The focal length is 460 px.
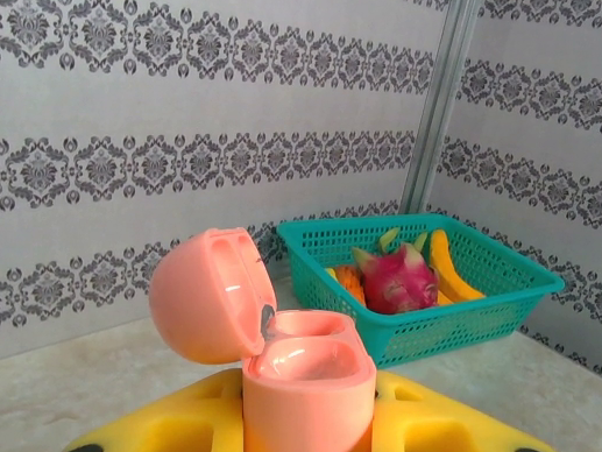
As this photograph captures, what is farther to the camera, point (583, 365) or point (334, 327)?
point (583, 365)

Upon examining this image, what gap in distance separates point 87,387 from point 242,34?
1.392 feet

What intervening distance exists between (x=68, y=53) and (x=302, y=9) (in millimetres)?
287

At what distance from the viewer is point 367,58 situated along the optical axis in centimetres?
68.5

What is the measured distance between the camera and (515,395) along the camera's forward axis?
21.86 inches

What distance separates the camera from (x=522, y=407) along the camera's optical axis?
537 mm

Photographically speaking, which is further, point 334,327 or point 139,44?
point 139,44

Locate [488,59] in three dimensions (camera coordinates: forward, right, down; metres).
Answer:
(0.749, 0.308, -0.273)

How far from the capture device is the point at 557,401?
1.821ft

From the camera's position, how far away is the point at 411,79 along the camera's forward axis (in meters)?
0.770

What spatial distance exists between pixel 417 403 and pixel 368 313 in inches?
16.47

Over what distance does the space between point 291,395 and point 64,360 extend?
0.520 metres

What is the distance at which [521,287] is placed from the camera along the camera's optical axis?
2.225 ft

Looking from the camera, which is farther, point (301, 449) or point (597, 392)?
point (597, 392)

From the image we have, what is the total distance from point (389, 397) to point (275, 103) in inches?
22.10

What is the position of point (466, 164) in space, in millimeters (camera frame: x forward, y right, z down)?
(807, 292, -108)

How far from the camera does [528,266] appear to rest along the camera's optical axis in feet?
2.219

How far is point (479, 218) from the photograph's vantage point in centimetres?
80.5

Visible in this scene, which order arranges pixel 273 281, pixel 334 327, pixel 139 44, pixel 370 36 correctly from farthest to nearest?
1. pixel 273 281
2. pixel 370 36
3. pixel 139 44
4. pixel 334 327

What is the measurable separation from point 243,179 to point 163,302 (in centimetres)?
54.8

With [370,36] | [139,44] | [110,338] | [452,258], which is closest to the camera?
[139,44]

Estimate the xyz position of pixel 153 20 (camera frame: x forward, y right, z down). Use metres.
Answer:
(0.464, -0.150, -0.208)

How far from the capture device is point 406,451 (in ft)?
0.230
